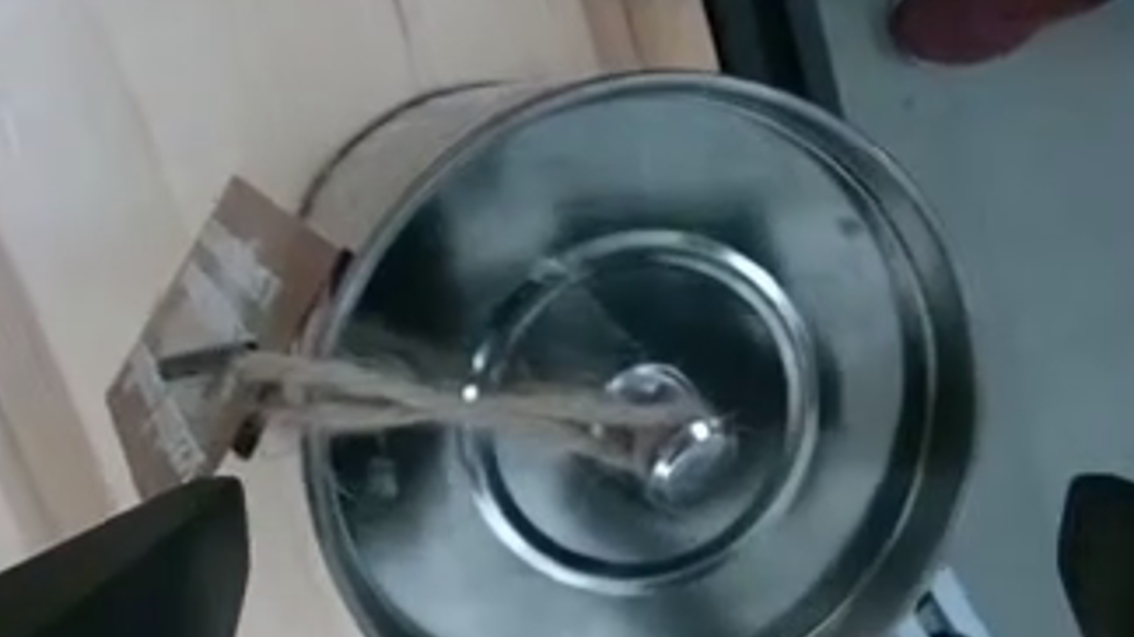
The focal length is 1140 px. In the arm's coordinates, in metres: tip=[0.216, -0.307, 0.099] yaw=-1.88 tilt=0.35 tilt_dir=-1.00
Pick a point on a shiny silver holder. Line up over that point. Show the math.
Shiny silver holder: pixel (642, 414)
Spot straight below the gripper: (626, 506)
Gap right in the image ≈ 0.002 m
Gap up in the image ≈ 0.009 m
Image right, in the arm's axes = (cos(yaw), sin(yaw)) = (cos(-1.88), sin(-1.88)) = (-0.304, -0.953)
Image up, in the arm's axes = (-sin(yaw), cos(yaw)) = (0.953, -0.304)
Move = gap right * image right + gap up * image up = 0.002 * (-0.304, -0.953) + 0.009 * (0.953, -0.304) = (0.008, -0.005) m
New position = tip + move = (0.216, -0.307) + (0.008, -0.005) = (0.224, -0.312) m
Length of the move = sqrt(0.008^2 + (-0.005)^2) = 0.009 m
Lined up already (within 0.02 m)? 0.009 < 0.02, so yes
